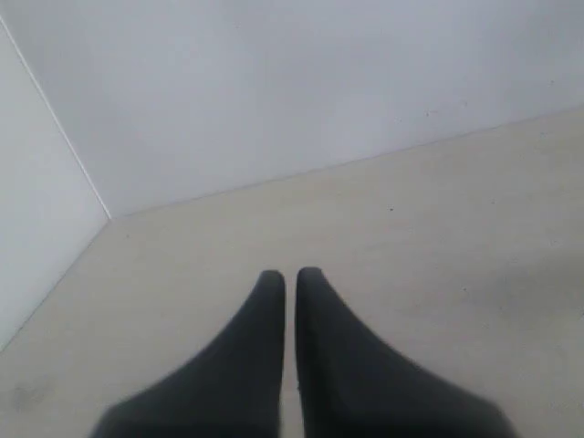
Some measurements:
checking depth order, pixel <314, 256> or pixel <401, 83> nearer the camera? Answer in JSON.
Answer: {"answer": "pixel <314, 256>"}
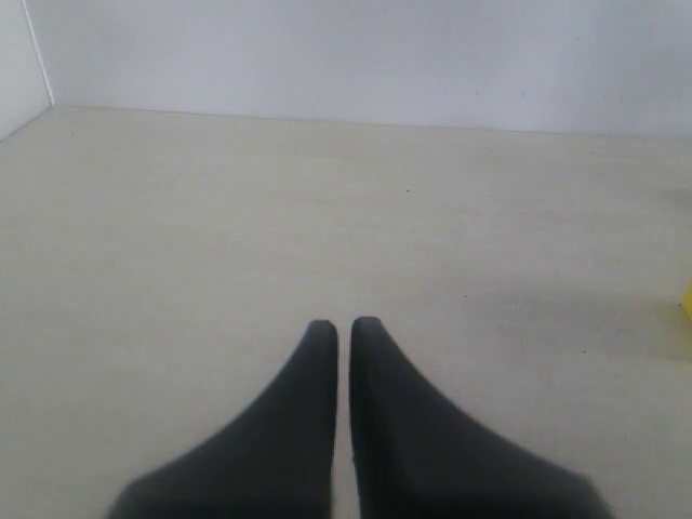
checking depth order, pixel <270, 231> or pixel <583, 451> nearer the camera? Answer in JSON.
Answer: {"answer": "pixel <583, 451>"}
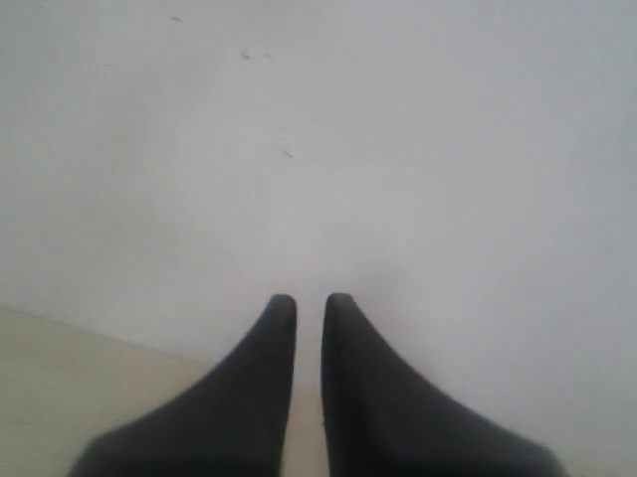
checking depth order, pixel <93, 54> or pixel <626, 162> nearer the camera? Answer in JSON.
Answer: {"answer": "pixel <93, 54>"}
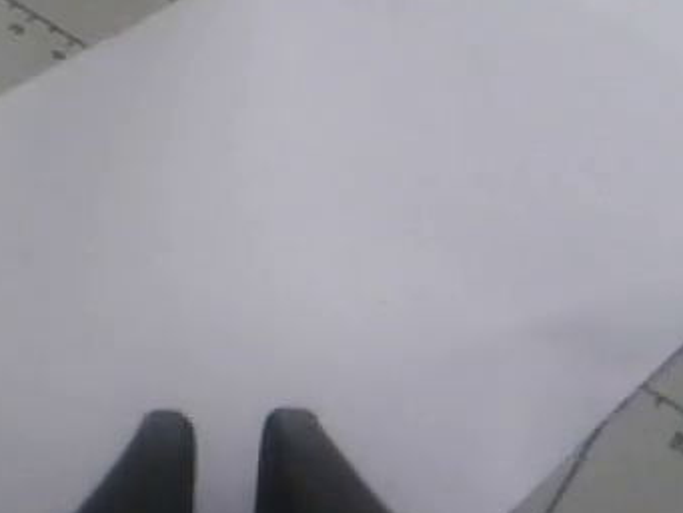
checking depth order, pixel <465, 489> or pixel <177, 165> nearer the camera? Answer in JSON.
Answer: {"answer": "pixel <465, 489>"}
